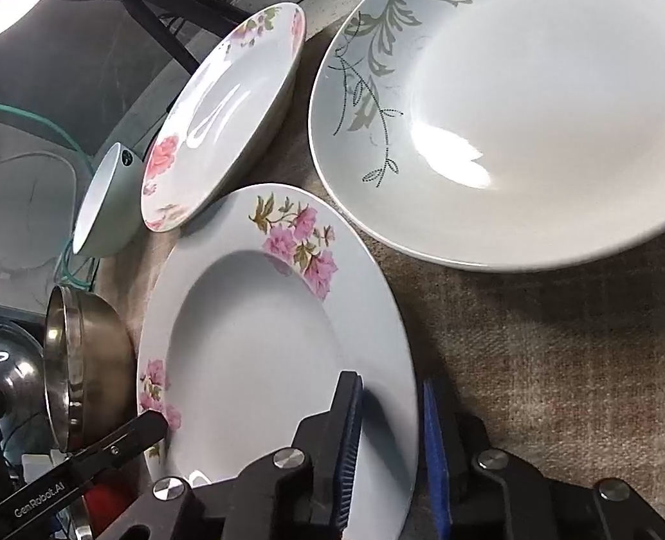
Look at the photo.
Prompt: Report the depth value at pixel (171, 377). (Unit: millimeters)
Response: It's about 223 millimeters away.

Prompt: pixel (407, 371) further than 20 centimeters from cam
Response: No.

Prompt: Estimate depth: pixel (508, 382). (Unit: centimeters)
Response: Looks like 11.6 centimeters.

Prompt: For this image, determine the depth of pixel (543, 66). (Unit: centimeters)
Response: About 12.8 centimeters.

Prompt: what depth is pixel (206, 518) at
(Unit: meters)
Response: I'd estimate 0.068 meters.

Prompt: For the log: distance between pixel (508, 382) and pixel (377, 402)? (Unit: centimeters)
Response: Looks like 4.3 centimeters.

